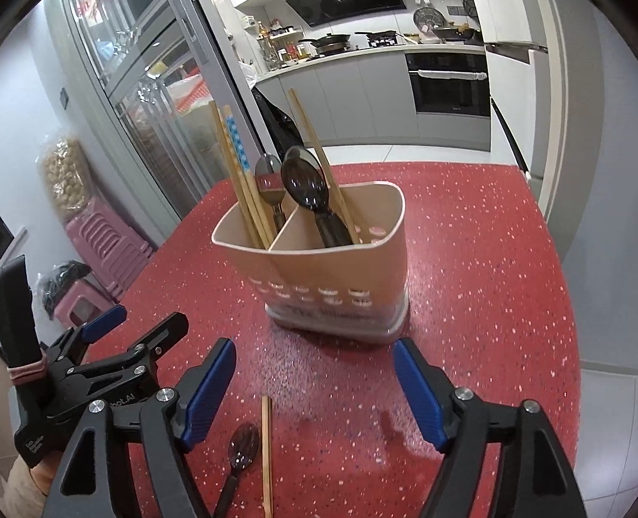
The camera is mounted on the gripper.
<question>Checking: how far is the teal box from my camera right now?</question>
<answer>teal box not found</answer>
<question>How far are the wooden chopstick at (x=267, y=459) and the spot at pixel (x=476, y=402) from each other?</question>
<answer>20.5 cm</answer>
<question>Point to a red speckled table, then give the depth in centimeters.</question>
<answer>(x=468, y=248), 29.1 cm</answer>
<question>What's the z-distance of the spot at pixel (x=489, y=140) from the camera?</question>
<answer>141.5 cm</answer>
